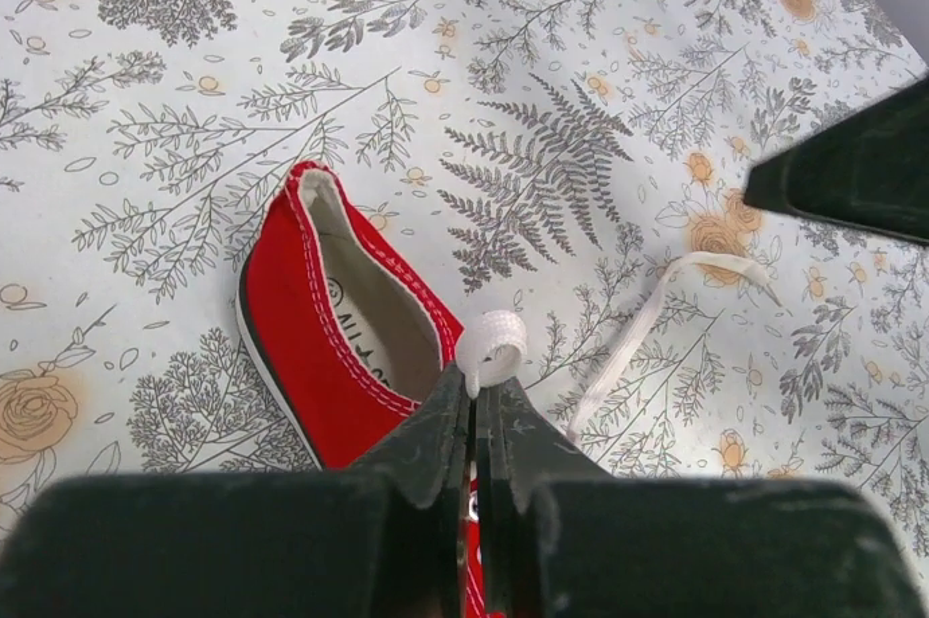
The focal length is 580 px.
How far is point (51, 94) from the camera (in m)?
0.23
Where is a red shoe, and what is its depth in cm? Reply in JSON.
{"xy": [323, 316], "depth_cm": 17.9}
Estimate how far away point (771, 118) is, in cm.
40.7
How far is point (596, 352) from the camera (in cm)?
28.6
